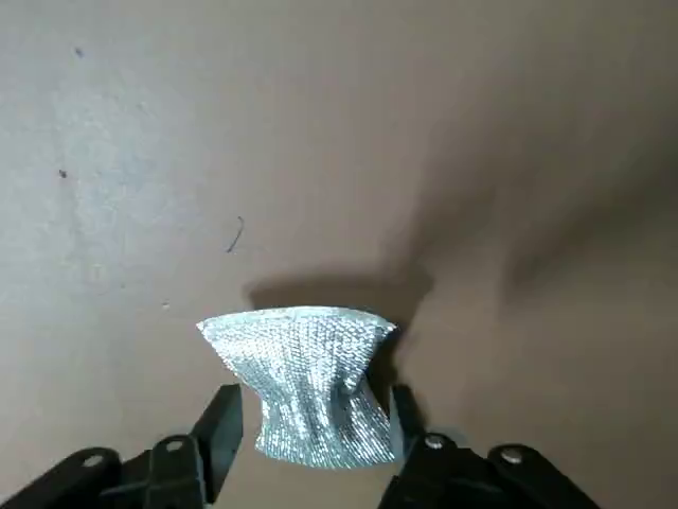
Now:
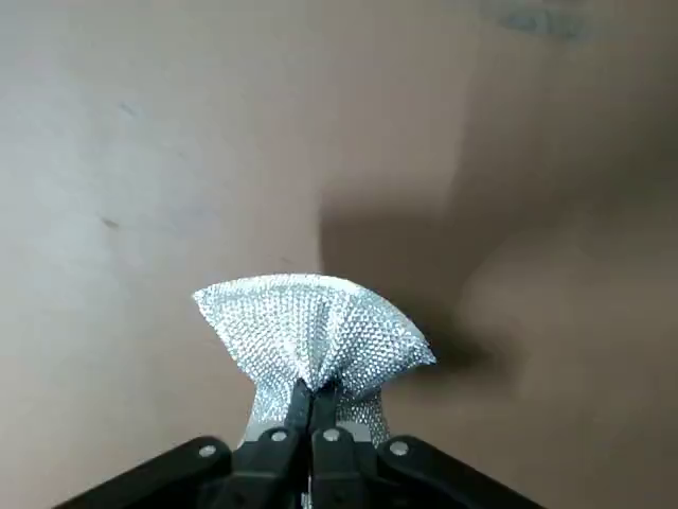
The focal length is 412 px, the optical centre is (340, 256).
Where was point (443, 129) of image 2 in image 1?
[382, 73]
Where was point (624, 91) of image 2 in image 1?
[566, 39]
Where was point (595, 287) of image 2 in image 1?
[539, 252]
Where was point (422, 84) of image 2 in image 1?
[360, 22]
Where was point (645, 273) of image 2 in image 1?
[589, 238]
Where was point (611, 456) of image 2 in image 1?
[556, 433]
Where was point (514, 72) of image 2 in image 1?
[454, 13]
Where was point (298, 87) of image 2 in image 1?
[234, 21]
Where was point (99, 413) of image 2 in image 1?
[38, 369]
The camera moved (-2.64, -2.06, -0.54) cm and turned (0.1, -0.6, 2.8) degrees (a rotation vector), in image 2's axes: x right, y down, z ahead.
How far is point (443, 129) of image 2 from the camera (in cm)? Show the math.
Match in image 1: (382, 73)
Lens distortion: small
Without the rotation = (382, 73) rotated by (-0.1, 0.6, -2.8) degrees = (377, 72)
Parallax in x = 377 − 443 = -66 px
Pixels from centre = 377 − 340 = 37 px
Depth = (focal length × move right − pixels from centre × move ahead) ÷ parallax = (412 × (-2.64) − 37 × (-0.54)) ÷ (-66) = (-1087.68 − (-19.98)) ÷ (-66) = -1067.7 ÷ (-66) = 16.2 cm
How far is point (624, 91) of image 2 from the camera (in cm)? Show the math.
Match in image 1: (566, 39)
Lens distortion: small
Without the rotation = (566, 39) rotated by (-0.1, 0.6, -2.8) degrees = (560, 28)
Parallax in x = 560 − 624 = -64 px
Pixels from centre = 560 − 340 = 220 px
Depth = (focal length × move right − pixels from centre × move ahead) ÷ parallax = (412 × (-2.64) − 220 × (-0.54)) ÷ (-64) = (-1087.68 − (-118.8)) ÷ (-64) = -968.88 ÷ (-64) = 15.1 cm
